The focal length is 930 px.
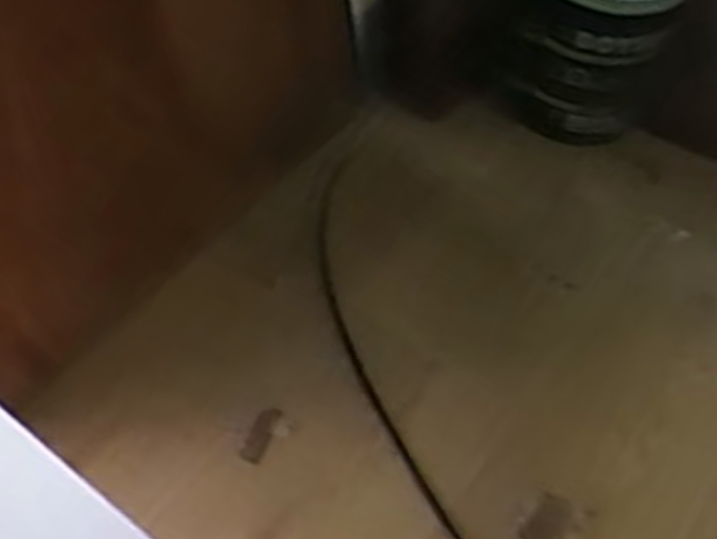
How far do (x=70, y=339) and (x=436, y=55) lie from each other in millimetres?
590

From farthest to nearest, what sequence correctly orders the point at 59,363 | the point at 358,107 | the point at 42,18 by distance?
the point at 358,107
the point at 59,363
the point at 42,18

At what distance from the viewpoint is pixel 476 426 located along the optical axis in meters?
0.904

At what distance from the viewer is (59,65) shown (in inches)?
30.57

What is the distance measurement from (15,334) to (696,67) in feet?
2.555

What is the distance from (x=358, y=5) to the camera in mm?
1162

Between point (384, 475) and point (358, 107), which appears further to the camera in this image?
point (358, 107)

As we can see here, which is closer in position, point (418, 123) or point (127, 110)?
point (127, 110)

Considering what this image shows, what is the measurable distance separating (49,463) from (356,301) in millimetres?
581

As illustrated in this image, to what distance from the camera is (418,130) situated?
114.1cm

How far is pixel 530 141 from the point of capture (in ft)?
3.821

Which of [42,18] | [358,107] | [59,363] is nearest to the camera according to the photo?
[42,18]

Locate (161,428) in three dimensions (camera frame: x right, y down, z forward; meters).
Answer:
(-0.184, 0.147, 0.868)

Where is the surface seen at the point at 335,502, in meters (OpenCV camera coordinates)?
(-0.020, 0.209, 0.842)

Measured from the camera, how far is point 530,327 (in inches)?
38.49

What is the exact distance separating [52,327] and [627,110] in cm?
70.7

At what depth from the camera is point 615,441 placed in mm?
898

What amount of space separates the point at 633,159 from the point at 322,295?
17.85 inches

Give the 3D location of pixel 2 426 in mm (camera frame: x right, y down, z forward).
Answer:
(-158, 70, 413)

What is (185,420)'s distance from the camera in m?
0.884

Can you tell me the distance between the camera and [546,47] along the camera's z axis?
1.068 metres

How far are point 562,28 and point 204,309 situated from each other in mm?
496

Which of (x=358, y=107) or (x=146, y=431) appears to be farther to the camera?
(x=358, y=107)
